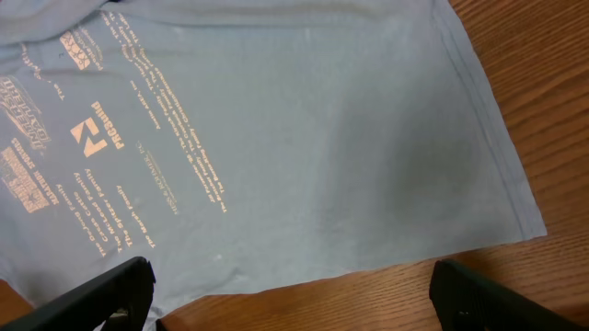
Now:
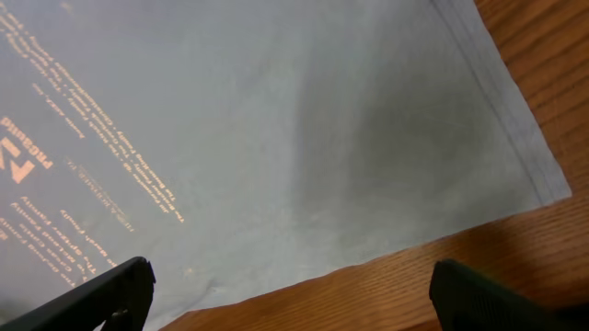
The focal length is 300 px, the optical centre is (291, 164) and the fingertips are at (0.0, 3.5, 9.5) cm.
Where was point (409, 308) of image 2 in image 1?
[405, 321]
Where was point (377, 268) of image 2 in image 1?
[383, 281]
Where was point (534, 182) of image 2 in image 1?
[519, 220]
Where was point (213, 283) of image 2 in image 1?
[237, 271]
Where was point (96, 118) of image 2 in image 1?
[175, 115]
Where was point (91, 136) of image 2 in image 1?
[166, 128]
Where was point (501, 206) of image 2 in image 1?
[490, 238]
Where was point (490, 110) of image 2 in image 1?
[492, 159]
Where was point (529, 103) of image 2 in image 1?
[521, 160]
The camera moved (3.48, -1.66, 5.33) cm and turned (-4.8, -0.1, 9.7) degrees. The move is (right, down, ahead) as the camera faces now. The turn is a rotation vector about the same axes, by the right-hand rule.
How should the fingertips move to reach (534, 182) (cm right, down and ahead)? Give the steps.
Same point in image 1: (519, 220)
Lens distortion: small
Without the rotation = (519, 220) rotated by (4.8, 0.1, -9.7) degrees = (522, 156)
Shift in y = 156 - 182 = -26 px
Pixels from centre = 156 - 164 = -8 px
Depth = (focal length * move down - pixels from centre * move ahead) / shift = (300 * (-1.66) - (-8) * 5.33) / (-26) = (-498 - (-42.64)) / (-26) = -455.36 / (-26) = 17.5 cm
Right of the camera ~ 14.4 cm
Down from the camera ~ 1.1 cm
Offset = (right, down, depth) - fingertips = (14.4, 1.1, 17.5) - (0.0, 3.5, 9.5) = (14.4, -2.4, 8.0) cm
Between the fingers? no
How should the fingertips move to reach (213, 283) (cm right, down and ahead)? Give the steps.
Same point in image 1: (237, 271)
Lens distortion: small
Without the rotation = (237, 271) rotated by (4.8, 0.1, -9.7) degrees = (255, 251)
Shift in x = 255 - 213 = 42 px
Pixels from centre = 255 - 291 = -36 px
Depth = (focal length * move right - pixels from centre * move ahead) / shift = (300 * 3.48 - (-36) * 5.33) / 42 = (1044 - (-191.88)) / 42 = 1235.88 / 42 = 29.4 cm
Right of the camera ~ -7.8 cm
Down from the camera ~ 11.8 cm
Offset = (right, down, depth) - fingertips = (-7.8, 11.8, 29.4) - (0.0, 3.5, 9.5) = (-7.8, 8.3, 19.9) cm
Between the fingers? no
